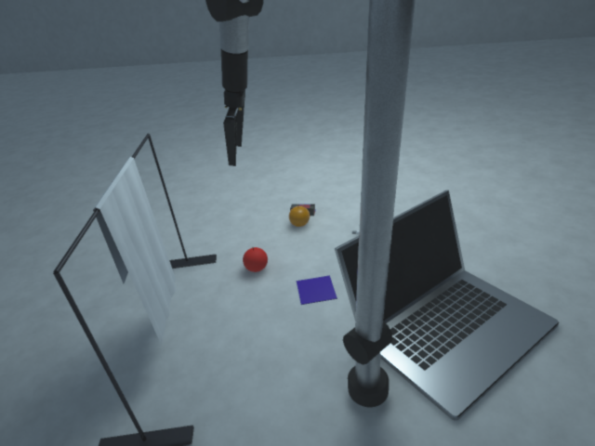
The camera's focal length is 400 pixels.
**please estimate depth for pixel (460, 320)
No need to be exact.**
~0.83 m

**Please report the distance between the lens and pixel (104, 430). No need to be exact.**
~0.72 m

**What's the distance from my viewpoint to the laptop at (445, 311)? No need to be exact.**
~0.86 m

**How far away from the viewer does the tile at (316, 290) sit? No need to be exact.**
~0.97 m

**How far is pixel (104, 430) to the tile at (316, 290)? No need to be exact.**
~0.51 m

**how far is pixel (374, 53) from the laptop at (445, 311) in real life
No need to be exact.**
~0.63 m

**Tell me which of pixel (308, 255) and pixel (370, 255) sits nearer to the lens.**
pixel (370, 255)

**what is distance of pixel (423, 255) to the camera
No need to be exact.**
~0.89 m

